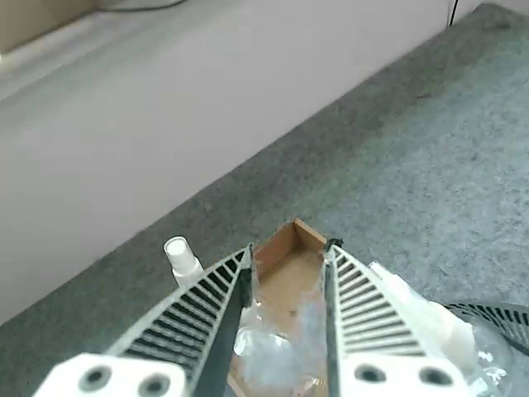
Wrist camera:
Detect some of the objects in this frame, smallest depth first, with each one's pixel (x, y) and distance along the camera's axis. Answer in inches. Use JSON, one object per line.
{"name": "white bottle", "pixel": [187, 269], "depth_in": 11.5}
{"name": "brown cardboard box", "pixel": [289, 264], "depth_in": 16.3}

